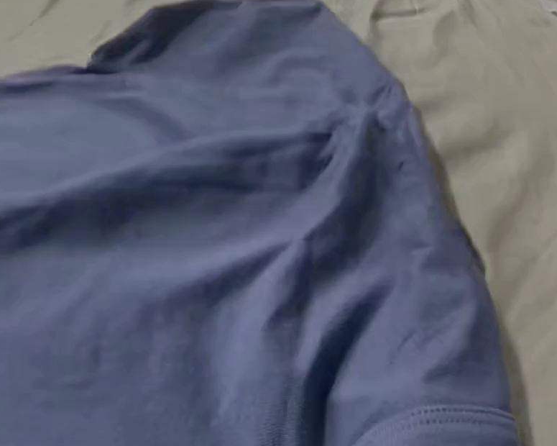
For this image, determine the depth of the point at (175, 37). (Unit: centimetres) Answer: Approximately 31.6 centimetres.
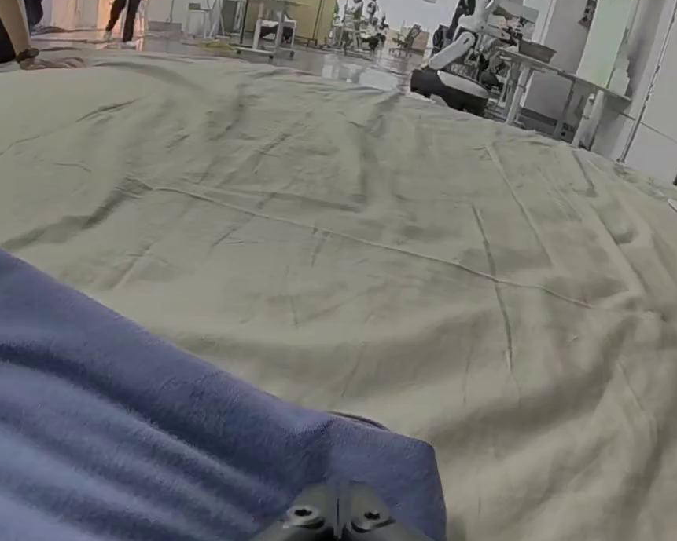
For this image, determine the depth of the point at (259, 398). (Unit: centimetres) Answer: Approximately 14.7 centimetres.
